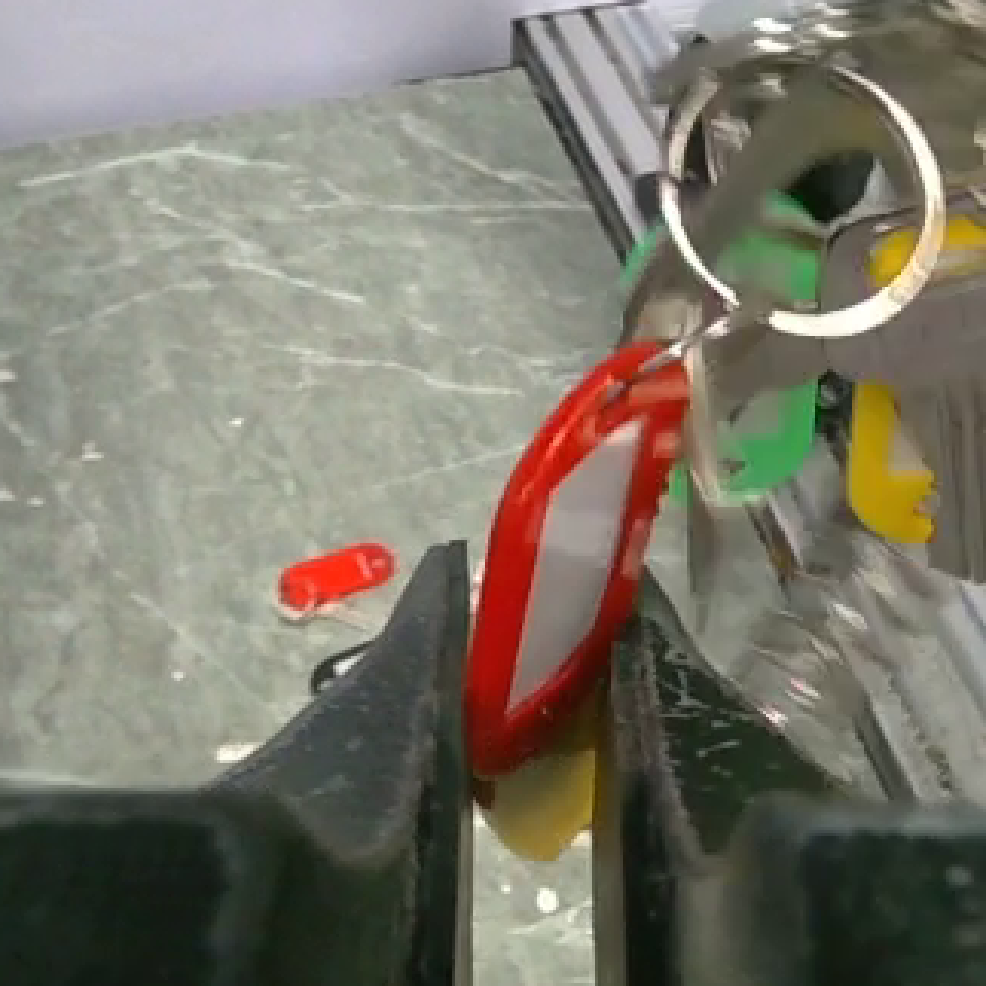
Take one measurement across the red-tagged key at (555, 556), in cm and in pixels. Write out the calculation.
True size ≈ 1.5 cm
Edge pixels: (489, 537), (635, 580)
Apparent size = √((635 - 489)² + (580 - 537)²) = 152 px
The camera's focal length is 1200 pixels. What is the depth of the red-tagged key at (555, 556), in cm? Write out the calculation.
Depth = focal length × true size / apparent size = 1200 × 1.5 / 152 = 11.8 cm
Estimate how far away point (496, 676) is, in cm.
11.1
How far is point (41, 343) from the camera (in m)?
0.60
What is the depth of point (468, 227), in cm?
66.4
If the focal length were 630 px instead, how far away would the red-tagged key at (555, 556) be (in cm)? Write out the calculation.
Depth = focal length × true size / apparent size = 630 × 1.5 / 152 = 6.2 cm
